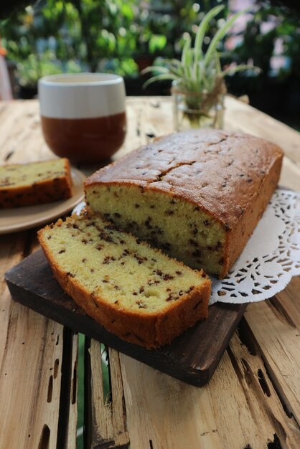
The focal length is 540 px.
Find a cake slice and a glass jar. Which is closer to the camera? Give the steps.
Cake slice: at (124, 281), depth ≈ 34.5 cm
Glass jar: at (197, 109), depth ≈ 60.7 cm
Comparison: 34.5 < 60.7
Answer: cake slice
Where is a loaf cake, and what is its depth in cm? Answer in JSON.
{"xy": [191, 194], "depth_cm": 36.6}
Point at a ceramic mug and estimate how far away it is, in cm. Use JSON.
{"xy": [83, 115], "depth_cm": 51.1}
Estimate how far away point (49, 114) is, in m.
0.521
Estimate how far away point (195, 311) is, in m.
0.328
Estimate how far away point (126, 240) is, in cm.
38.5
